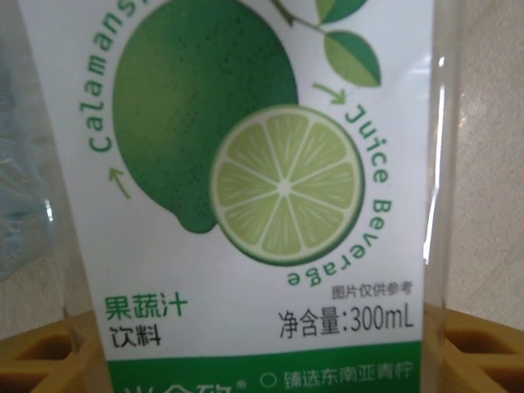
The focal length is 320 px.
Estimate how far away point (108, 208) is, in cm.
4.6
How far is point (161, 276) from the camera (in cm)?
4.9
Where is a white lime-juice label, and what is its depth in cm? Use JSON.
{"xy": [271, 164], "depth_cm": 4.4}
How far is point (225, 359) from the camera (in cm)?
5.1
